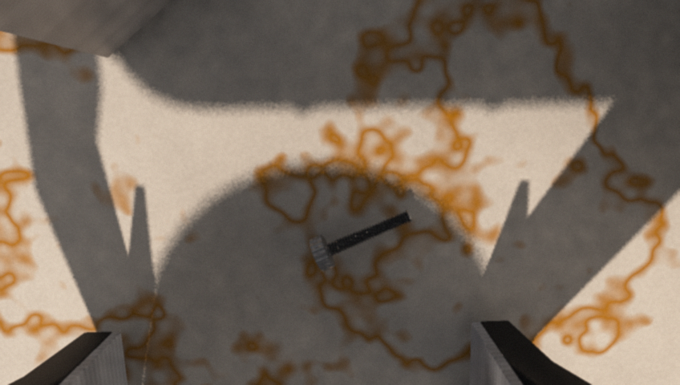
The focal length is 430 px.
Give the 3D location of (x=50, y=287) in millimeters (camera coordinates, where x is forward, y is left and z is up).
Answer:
(95, 64, -21)

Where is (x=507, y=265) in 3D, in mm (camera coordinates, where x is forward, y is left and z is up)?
(94, -36, -16)

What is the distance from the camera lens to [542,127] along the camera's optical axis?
89 millimetres

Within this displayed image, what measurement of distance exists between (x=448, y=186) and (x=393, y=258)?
0.064ft

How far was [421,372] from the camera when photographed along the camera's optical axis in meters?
0.098

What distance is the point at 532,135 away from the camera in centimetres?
8.9

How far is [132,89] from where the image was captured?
0.288 ft

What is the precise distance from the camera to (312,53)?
86 millimetres

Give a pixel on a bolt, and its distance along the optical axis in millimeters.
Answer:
[328, 250], 88 millimeters

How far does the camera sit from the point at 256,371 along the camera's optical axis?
0.323 feet

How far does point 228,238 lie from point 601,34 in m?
0.086

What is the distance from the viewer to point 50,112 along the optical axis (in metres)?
0.089

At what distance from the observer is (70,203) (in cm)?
9.2
